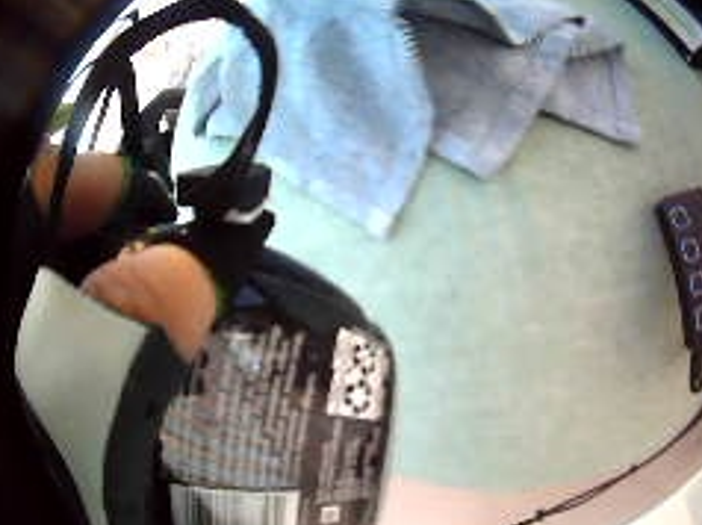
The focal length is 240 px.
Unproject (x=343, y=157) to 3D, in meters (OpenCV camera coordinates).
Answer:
(-0.006, -0.068, 0.149)

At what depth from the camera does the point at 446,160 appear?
128 millimetres

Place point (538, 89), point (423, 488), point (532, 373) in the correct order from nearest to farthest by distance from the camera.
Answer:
point (538, 89), point (532, 373), point (423, 488)

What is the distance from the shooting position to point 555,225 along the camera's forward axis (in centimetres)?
9.9

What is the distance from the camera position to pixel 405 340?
0.15 metres

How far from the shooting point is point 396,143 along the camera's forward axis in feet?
0.43

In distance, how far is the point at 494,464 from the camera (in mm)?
125

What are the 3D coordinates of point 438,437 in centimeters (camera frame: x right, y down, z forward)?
(6.4, 14.1, 15.0)

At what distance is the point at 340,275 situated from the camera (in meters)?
0.17

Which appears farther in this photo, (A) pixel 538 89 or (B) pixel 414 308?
(B) pixel 414 308

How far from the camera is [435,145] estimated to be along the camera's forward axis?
125mm

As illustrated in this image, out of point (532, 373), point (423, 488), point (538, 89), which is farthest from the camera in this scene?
point (423, 488)

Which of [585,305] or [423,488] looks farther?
[423,488]

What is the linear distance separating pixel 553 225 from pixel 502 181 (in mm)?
38

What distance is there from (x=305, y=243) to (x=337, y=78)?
11.9 cm

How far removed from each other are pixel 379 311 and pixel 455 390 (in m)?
0.08

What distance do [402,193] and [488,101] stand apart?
0.247 ft

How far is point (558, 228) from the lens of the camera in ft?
0.32

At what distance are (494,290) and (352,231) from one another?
99mm

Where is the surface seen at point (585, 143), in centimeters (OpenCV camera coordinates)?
(12.9, -7.4, 8.1)

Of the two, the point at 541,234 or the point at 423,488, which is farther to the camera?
the point at 423,488

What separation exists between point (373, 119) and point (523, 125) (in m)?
0.09

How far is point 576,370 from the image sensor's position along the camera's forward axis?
9.4 cm
